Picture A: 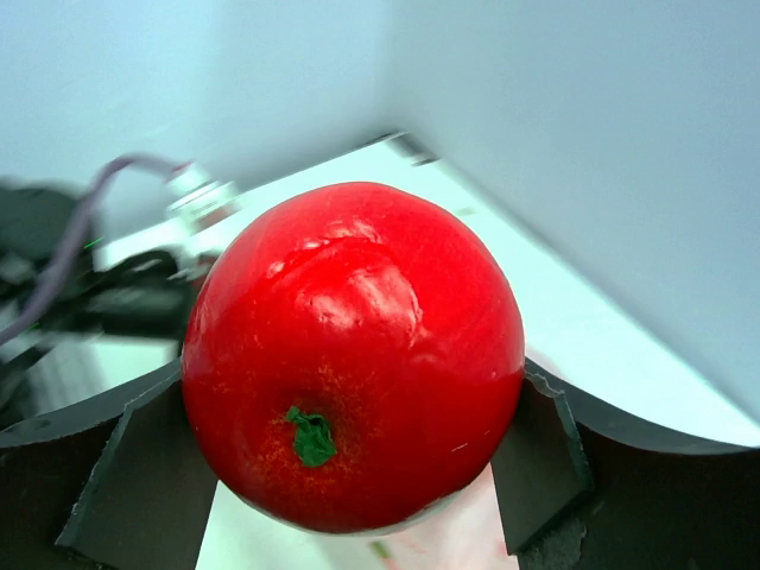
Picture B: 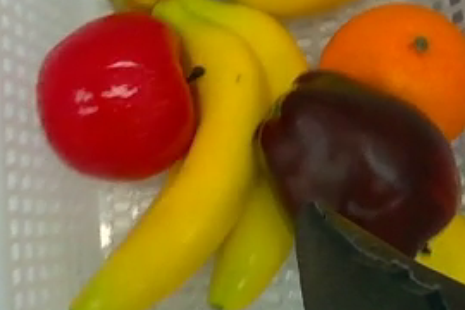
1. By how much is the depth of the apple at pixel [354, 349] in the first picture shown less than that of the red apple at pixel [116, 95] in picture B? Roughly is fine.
9 inches
